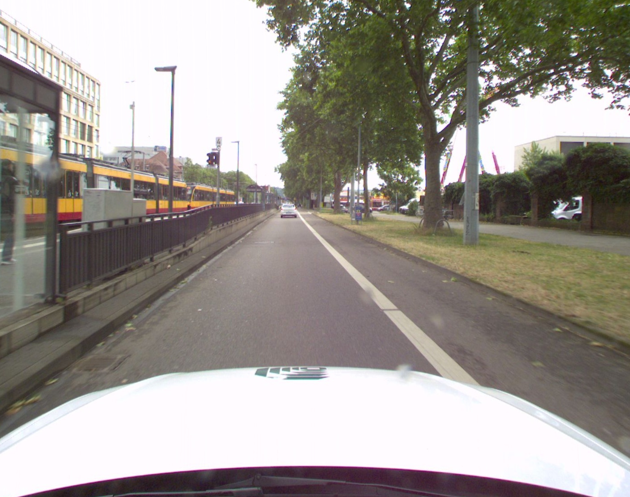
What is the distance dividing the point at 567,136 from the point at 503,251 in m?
77.8

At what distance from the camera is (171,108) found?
10.5 m

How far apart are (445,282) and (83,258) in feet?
20.7

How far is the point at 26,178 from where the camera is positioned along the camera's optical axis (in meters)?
4.25

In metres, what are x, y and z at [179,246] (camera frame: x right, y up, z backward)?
(-3.61, 0.07, -11.22)

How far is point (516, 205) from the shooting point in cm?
3227

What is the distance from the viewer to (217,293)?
7.56 meters

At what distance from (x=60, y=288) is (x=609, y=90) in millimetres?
22314

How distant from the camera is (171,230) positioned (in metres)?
10.2

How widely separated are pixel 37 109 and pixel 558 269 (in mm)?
10037

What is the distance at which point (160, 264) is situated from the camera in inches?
351

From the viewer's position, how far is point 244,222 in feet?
86.7

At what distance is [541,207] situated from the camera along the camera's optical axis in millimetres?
27567

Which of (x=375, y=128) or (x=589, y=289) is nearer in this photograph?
(x=589, y=289)

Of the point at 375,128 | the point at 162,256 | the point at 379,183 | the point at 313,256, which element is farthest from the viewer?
the point at 379,183

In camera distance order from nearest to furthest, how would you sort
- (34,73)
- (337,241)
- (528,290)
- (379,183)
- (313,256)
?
(34,73) < (528,290) < (313,256) < (337,241) < (379,183)

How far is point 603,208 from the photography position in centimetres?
2244

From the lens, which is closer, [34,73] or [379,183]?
[34,73]

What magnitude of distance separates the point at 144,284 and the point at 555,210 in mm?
27007

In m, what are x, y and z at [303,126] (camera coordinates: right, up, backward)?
(-1.06, 9.60, -33.94)

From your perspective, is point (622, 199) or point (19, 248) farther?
point (622, 199)

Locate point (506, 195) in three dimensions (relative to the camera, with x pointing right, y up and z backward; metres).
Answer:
(13.47, 3.84, -32.12)

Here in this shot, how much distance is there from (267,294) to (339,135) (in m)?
25.2
